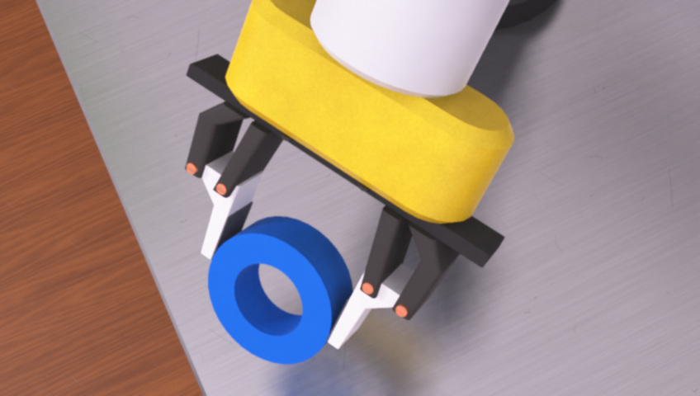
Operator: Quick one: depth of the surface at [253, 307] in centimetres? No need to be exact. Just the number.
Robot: 38
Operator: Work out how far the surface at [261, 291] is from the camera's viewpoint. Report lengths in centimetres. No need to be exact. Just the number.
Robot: 39
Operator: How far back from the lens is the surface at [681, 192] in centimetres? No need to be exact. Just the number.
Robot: 54
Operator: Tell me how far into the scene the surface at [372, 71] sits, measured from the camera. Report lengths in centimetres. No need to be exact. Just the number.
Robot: 29
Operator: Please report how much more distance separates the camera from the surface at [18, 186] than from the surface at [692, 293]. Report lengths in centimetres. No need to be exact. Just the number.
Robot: 88
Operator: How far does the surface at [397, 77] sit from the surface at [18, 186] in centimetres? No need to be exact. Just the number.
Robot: 123
